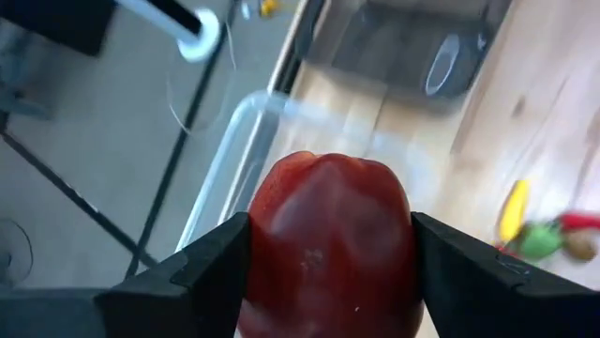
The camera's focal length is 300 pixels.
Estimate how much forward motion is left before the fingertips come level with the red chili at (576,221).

around 15.1cm

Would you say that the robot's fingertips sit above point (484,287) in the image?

yes

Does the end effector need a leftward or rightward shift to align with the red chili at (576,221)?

right

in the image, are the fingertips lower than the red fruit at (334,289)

no

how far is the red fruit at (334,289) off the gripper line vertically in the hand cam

down 0.6cm

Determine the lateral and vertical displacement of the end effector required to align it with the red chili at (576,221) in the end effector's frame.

right 24.3cm, down 8.3cm

